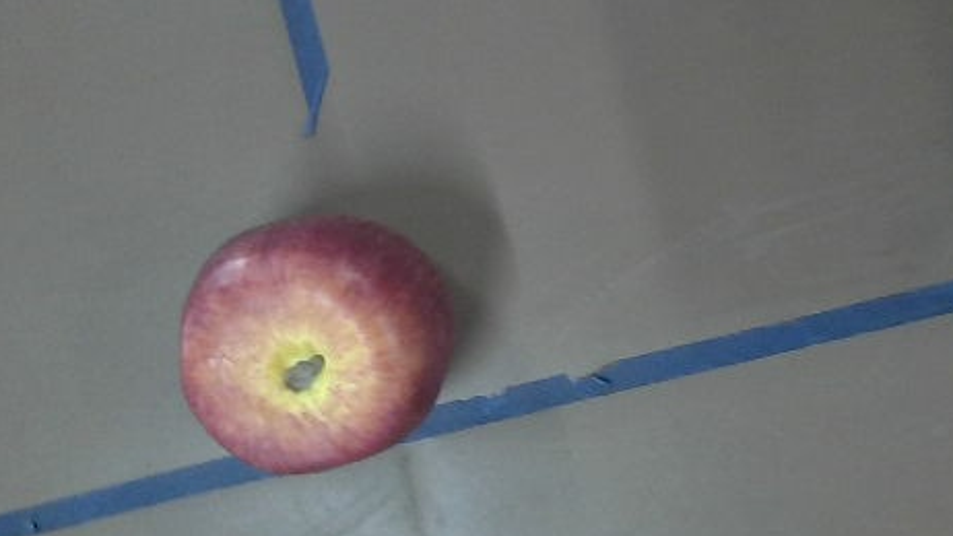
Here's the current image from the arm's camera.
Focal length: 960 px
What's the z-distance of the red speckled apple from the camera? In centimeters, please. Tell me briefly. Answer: I'd estimate 25.0 cm.
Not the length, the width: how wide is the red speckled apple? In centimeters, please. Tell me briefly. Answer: 7.2 cm wide.
